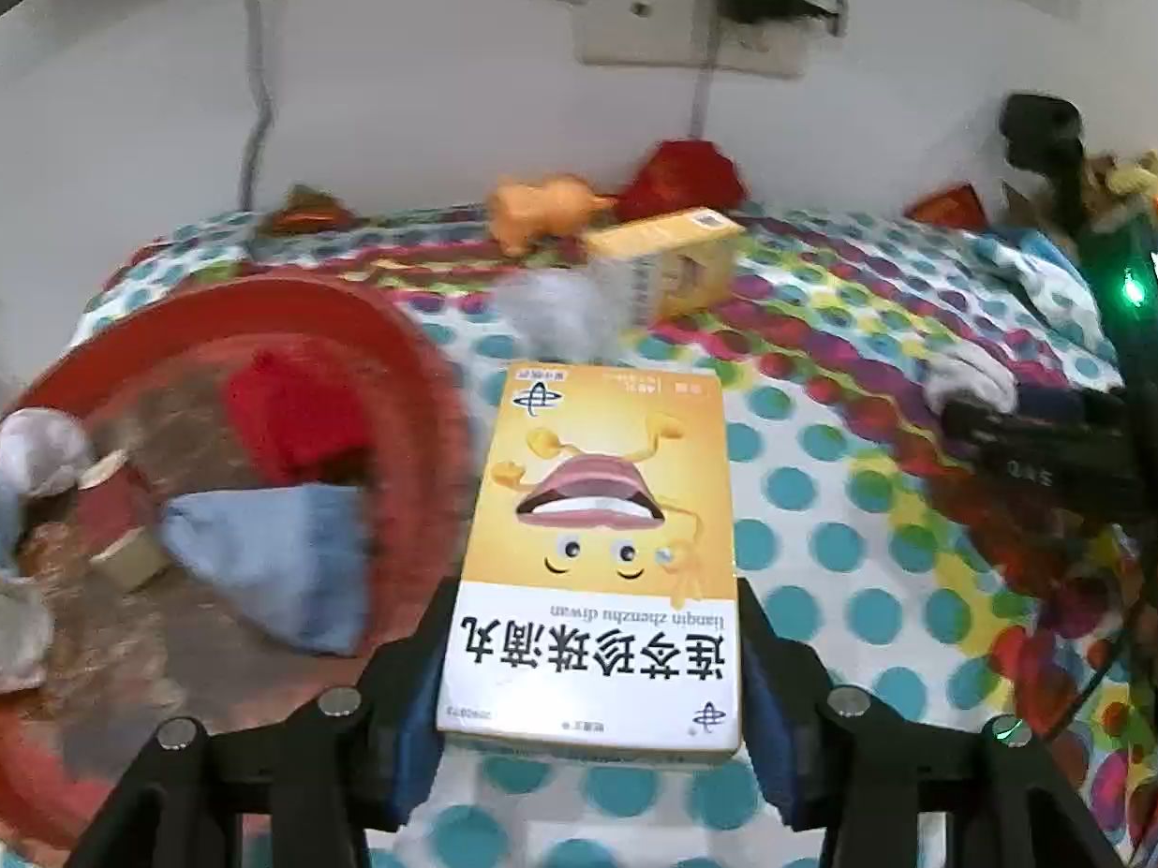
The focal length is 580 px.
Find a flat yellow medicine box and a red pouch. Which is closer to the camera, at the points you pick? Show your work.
Flat yellow medicine box: at (603, 502), depth ≈ 10.8 cm
Red pouch: at (289, 418), depth ≈ 20.0 cm
Compare the depths: 10.8 < 20.0
Closer to the camera: flat yellow medicine box
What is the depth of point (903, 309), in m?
0.335
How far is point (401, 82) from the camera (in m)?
0.350
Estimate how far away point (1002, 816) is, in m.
0.045
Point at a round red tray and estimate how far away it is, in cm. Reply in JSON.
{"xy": [407, 361], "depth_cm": 25.2}
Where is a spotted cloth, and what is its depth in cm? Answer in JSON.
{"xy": [838, 539], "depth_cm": 21.6}
